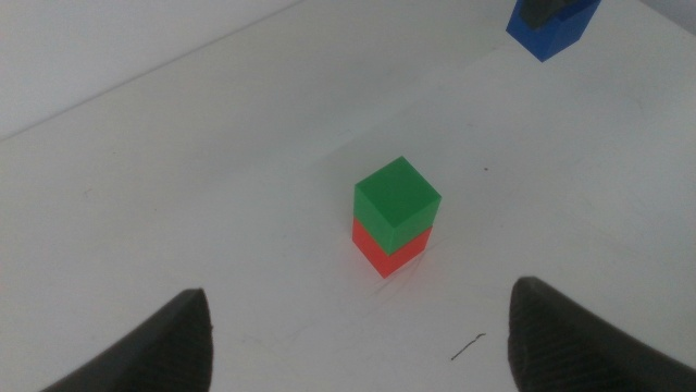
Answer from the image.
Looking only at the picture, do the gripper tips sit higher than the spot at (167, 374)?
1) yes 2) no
1) yes
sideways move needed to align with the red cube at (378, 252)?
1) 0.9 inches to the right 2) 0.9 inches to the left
1) 0.9 inches to the right
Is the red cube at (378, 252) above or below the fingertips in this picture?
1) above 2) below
1) above
